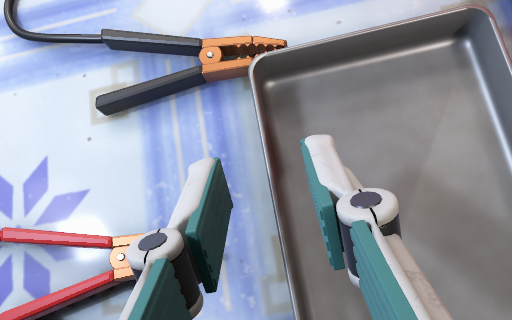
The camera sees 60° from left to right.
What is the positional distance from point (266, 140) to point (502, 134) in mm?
116

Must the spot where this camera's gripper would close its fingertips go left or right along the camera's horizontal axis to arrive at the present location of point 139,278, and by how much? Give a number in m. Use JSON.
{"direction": "left", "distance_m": 0.034}

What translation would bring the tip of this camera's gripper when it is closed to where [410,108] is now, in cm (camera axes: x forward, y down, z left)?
(5.7, -3.9, -7.6)

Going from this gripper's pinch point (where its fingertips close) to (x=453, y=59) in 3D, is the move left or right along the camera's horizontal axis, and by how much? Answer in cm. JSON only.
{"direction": "right", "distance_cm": 10.0}

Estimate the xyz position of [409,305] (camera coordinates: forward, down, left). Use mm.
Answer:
(86, 28, -30)

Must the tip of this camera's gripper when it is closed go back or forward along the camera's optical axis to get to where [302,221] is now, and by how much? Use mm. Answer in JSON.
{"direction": "forward", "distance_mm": 49}

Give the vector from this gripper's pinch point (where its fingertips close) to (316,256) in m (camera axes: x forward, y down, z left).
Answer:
(0.044, 0.034, -0.026)

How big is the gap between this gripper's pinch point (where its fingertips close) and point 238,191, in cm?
6.3

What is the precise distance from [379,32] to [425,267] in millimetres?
115

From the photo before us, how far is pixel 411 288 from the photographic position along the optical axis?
91 mm

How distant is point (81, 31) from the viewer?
0.916ft

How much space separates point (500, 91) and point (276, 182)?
11.6 centimetres

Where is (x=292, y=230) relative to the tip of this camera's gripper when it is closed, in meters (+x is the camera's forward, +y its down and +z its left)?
(0.048, 0.022, -0.014)

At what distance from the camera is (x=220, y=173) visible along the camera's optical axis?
0.590ft

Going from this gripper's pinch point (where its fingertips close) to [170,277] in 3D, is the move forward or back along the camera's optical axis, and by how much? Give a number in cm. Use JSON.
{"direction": "back", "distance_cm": 5.1}

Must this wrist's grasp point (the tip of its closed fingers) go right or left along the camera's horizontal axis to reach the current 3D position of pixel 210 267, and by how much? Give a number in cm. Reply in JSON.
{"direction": "left", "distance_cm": 1.8}

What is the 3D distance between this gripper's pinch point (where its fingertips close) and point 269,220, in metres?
0.058

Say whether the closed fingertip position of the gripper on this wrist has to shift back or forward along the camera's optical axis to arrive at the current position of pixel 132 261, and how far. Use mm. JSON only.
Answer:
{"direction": "back", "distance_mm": 47}

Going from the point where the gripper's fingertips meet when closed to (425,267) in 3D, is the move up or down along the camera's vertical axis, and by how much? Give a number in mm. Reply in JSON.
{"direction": "down", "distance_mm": 37}

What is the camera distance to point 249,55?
25.6 centimetres
